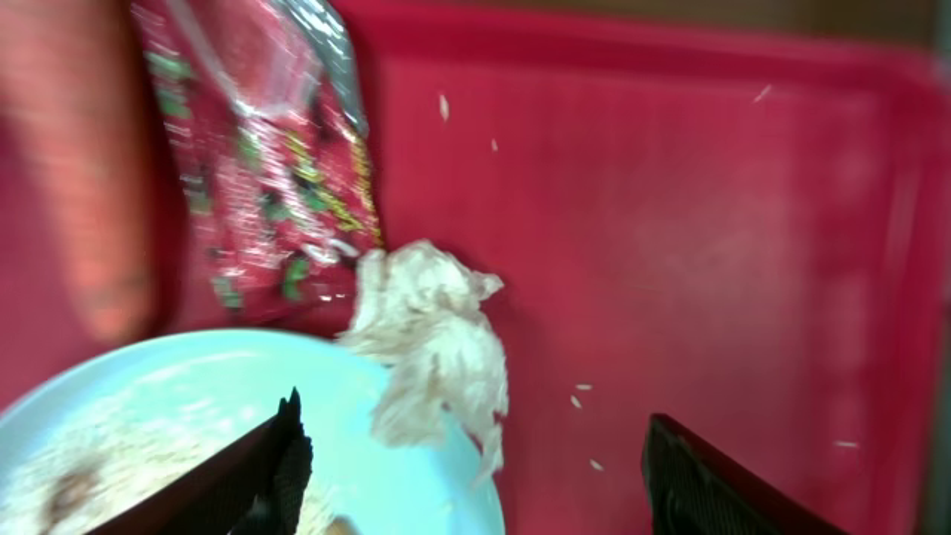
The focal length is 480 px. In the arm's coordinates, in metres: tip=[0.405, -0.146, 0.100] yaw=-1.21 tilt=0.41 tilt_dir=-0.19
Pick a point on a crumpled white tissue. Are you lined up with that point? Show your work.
Crumpled white tissue: at (431, 349)
Going straight down, the gripper lands at: (430, 352)
Error right in the image ≈ 0.000 m
Error up in the image ≈ 0.001 m
Image right, in the arm's axes = (cos(yaw), sin(yaw)) = (cos(-1.21), sin(-1.21)) = (0.353, -0.936)
Image up, in the arm's axes = (-sin(yaw), cos(yaw)) = (0.936, 0.353)
Move = error right × image right + error up × image up = 0.000 × (0.353, -0.936) + 0.001 × (0.936, 0.353) = (0.001, 0.000) m
Target = tip + move = (0.405, -0.146) + (0.001, 0.000) = (0.406, -0.146) m
Distance to move = √(0.001² + 0.000²) = 0.001 m
Lined up (within 0.02 m)? 0.001 < 0.02, so yes
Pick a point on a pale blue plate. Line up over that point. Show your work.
Pale blue plate: at (223, 375)
Going straight down, the gripper lands at: (430, 352)
Error right in the image ≈ -0.069 m
Error up in the image ≈ -0.011 m
Image right, in the arm's axes = (cos(yaw), sin(yaw)) = (cos(-1.21), sin(-1.21)) = (0.353, -0.936)
Image up, in the arm's axes = (-sin(yaw), cos(yaw)) = (0.936, 0.353)
Move = error right × image right + error up × image up = -0.069 × (0.353, -0.936) + (-0.011) × (0.936, 0.353) = (-0.035, 0.061) m
Target = tip + move = (0.405, -0.146) + (-0.035, 0.061) = (0.370, -0.085) m
Distance to move = √((-0.035)² + 0.061²) = 0.070 m
Lined up to begin with (within 0.02 m)? 0.070 ≥ 0.02, so no
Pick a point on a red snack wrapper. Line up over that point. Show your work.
Red snack wrapper: at (262, 164)
Going straight down, the gripper lands at: (430, 352)
Error right in the image ≈ -0.053 m
Error up in the image ≈ 0.061 m
Image right, in the arm's axes = (cos(yaw), sin(yaw)) = (cos(-1.21), sin(-1.21)) = (0.353, -0.936)
Image up, in the arm's axes = (-sin(yaw), cos(yaw)) = (0.936, 0.353)
Move = error right × image right + error up × image up = -0.053 × (0.353, -0.936) + 0.061 × (0.936, 0.353) = (0.038, 0.071) m
Target = tip + move = (0.405, -0.146) + (0.038, 0.071) = (0.443, -0.075) m
Distance to move = √(0.038² + 0.071²) = 0.081 m
Lined up to begin with (within 0.02 m)? 0.081 ≥ 0.02, so no
